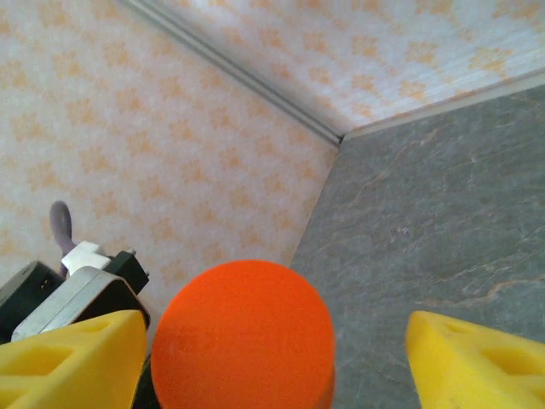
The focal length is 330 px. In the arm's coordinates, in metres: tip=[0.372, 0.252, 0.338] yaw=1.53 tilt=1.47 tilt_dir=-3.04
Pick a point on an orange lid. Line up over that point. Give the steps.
Orange lid: pixel (244, 336)
Spot straight below the gripper: (281, 328)
Offset right in the image ≈ -0.009 m
Offset up in the image ≈ 0.000 m
Image right, in the arm's axes = (cos(yaw), sin(yaw)) = (cos(1.53), sin(1.53)) = (0.041, 0.999)
Image up, in the arm's axes = (-sin(yaw), cos(yaw)) = (-0.999, 0.041)
Move = offset right · image right + offset up · image up = -0.009 · (0.041, 0.999) + 0.000 · (-0.999, 0.041) = (0.000, -0.009) m
Target = tip + move = (0.372, 0.252) + (0.000, -0.009) = (0.372, 0.243) m
Length of the move = √(0.000² + (-0.009)²) = 0.009 m
Lined up already (within 0.02 m)? 0.009 < 0.02, so yes
